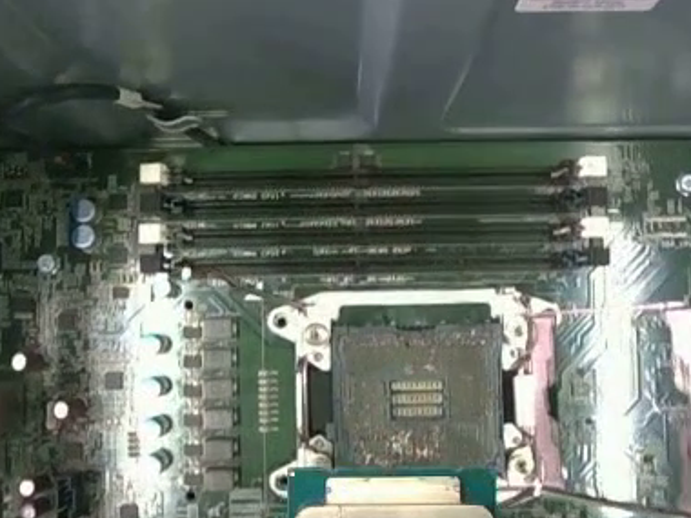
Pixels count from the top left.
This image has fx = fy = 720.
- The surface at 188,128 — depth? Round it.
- ~25cm
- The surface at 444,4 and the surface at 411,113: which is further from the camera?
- the surface at 411,113
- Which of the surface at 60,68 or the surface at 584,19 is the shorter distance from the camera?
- the surface at 584,19
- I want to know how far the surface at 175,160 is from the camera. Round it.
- ~26cm
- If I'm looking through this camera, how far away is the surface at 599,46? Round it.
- ~18cm
